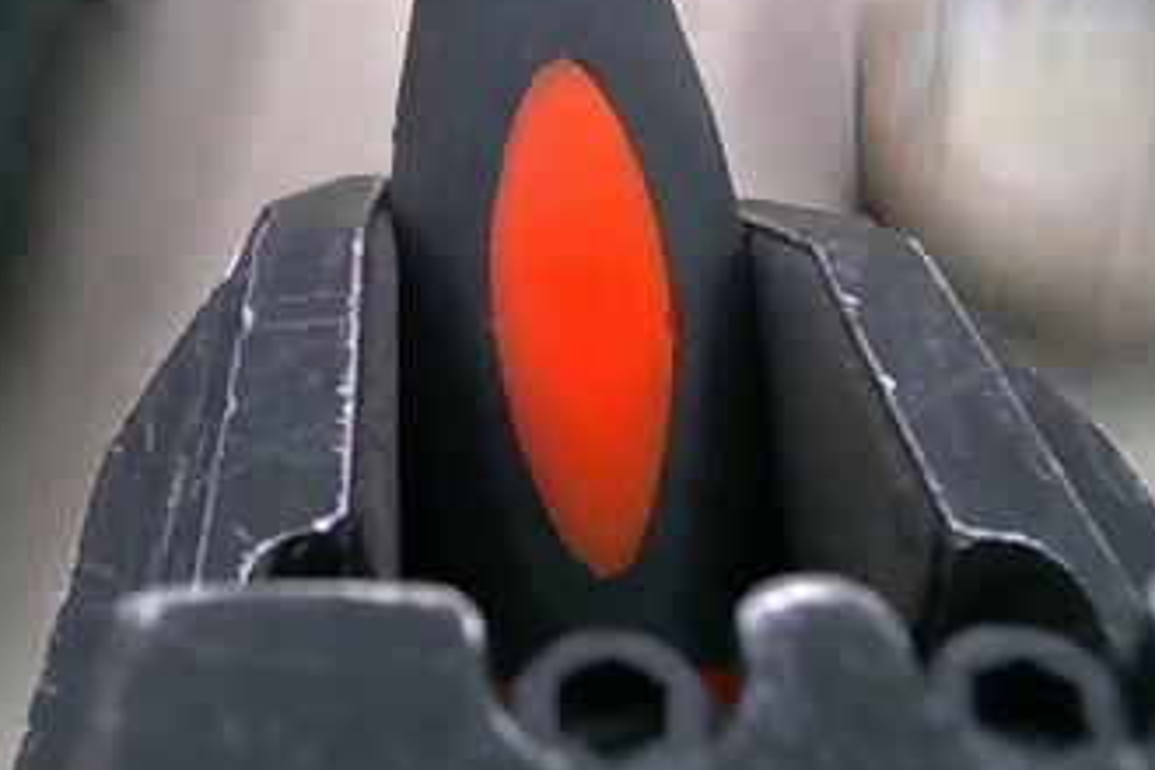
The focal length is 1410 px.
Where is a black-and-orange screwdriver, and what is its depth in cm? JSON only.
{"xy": [565, 204], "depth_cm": 8.2}
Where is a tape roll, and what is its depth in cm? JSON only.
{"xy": [1149, 78], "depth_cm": 13.4}
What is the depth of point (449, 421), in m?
0.079
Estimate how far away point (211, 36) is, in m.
0.161
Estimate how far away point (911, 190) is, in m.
0.135
